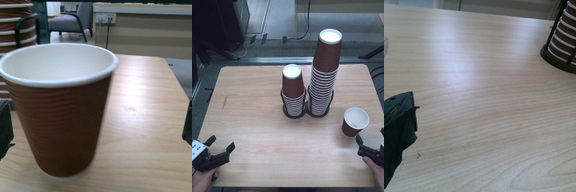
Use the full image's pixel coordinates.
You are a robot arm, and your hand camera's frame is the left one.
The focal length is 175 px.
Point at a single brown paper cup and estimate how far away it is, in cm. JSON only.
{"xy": [59, 105], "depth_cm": 10.8}
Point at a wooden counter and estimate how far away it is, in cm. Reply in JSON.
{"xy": [173, 32], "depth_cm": 147.8}
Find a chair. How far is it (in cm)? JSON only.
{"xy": [70, 22], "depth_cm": 350.4}
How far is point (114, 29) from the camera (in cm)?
156.4
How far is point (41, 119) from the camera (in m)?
0.116
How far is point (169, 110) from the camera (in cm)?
26.4
